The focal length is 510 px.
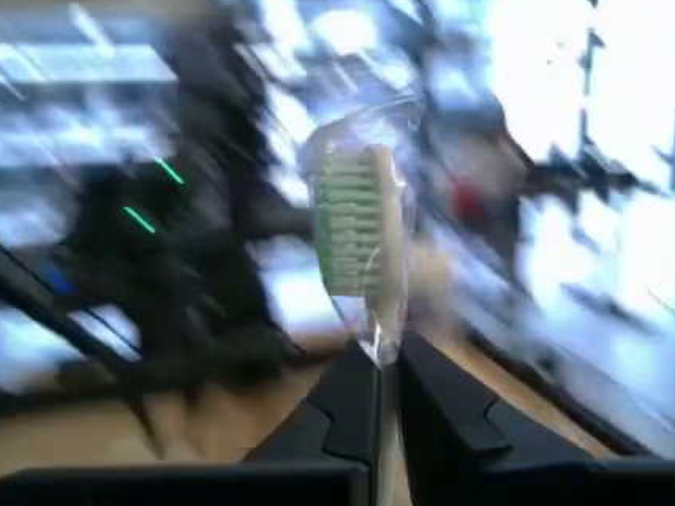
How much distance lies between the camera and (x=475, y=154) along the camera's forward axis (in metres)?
3.247

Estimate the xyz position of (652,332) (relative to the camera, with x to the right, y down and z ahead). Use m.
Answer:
(1.862, 0.473, 2.968)

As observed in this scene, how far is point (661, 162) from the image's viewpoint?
4145 mm

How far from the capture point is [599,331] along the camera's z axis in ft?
9.907

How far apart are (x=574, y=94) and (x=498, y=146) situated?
1.076m

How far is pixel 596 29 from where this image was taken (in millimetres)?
3742

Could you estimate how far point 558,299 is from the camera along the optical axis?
140.14 inches

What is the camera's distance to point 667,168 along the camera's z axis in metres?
4.185

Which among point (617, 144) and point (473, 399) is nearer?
point (473, 399)

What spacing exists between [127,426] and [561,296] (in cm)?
349.0

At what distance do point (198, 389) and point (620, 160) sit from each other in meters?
4.259

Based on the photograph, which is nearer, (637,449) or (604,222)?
(637,449)

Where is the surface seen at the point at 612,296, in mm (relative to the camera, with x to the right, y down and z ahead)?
(1925, 304, 3526)

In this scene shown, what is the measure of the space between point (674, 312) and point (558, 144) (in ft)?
4.764

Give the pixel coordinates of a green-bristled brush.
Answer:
[356, 231]

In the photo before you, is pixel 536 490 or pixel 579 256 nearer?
pixel 536 490

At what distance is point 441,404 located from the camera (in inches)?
2.81

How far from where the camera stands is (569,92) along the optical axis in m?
3.799
